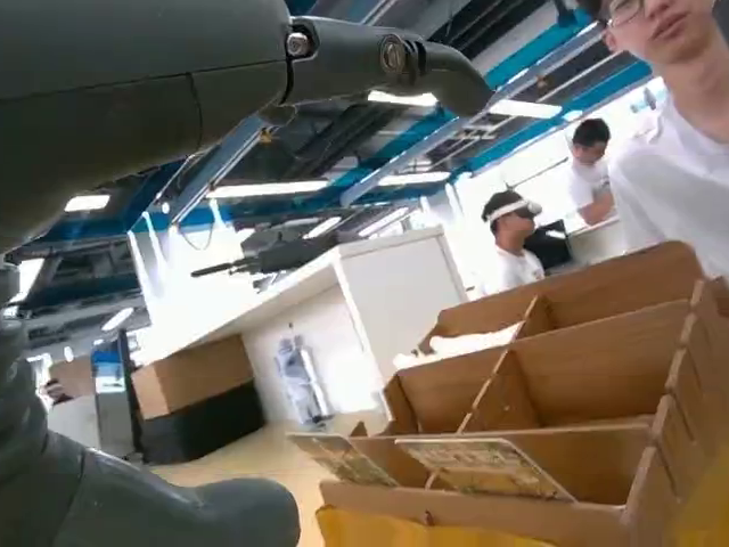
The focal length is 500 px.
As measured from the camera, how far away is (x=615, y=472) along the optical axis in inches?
7.53

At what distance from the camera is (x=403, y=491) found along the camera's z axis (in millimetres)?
242

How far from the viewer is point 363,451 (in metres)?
0.256

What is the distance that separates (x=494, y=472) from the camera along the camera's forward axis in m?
0.184

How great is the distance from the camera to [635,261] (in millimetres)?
276

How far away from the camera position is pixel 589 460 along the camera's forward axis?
197mm

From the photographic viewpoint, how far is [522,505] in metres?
0.188

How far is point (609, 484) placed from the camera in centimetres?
19.5

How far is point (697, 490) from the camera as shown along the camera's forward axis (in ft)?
0.594
